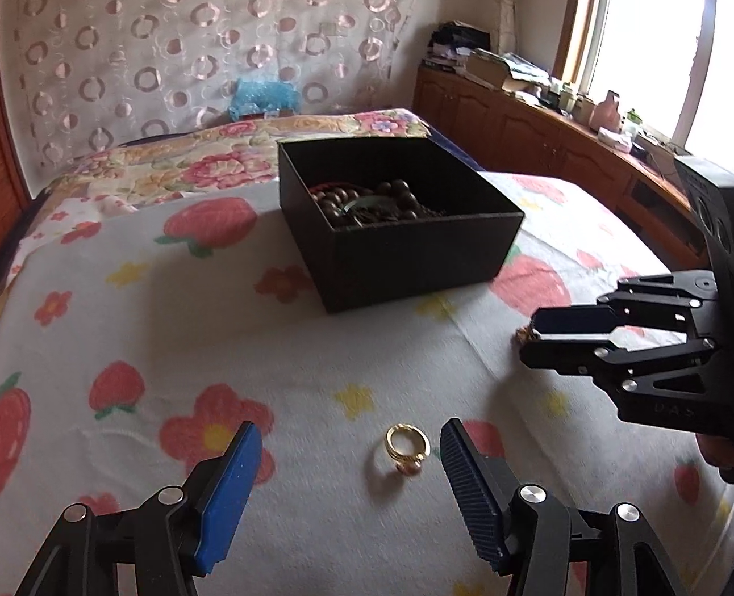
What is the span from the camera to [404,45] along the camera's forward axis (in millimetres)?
1765

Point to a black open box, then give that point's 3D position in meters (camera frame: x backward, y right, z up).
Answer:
[410,259], at (-0.189, 0.024, 0.021)

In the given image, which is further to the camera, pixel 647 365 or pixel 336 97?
pixel 336 97

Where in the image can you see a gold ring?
[407,449]

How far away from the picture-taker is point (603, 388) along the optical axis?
13.5 cm

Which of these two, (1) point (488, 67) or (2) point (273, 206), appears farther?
(1) point (488, 67)

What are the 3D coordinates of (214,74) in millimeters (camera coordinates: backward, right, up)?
(-1502, -805, 1259)

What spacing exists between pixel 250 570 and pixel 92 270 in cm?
23.3

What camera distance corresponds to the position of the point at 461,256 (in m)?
0.205

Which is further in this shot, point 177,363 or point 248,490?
point 177,363

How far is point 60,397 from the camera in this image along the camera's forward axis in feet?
0.435

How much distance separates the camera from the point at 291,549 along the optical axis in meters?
0.108

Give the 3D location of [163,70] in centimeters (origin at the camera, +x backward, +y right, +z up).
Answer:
(-133.0, -103.8, 125.3)

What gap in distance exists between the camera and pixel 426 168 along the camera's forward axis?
0.282 metres

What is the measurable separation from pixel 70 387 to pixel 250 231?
0.166 m

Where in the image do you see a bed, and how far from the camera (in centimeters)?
(217, 151), 103.4 centimeters

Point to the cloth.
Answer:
(240, 349)

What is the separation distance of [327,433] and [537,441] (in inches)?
4.23

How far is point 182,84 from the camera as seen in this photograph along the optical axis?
1443mm

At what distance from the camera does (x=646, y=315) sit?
0.527 feet

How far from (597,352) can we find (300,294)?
0.168 metres
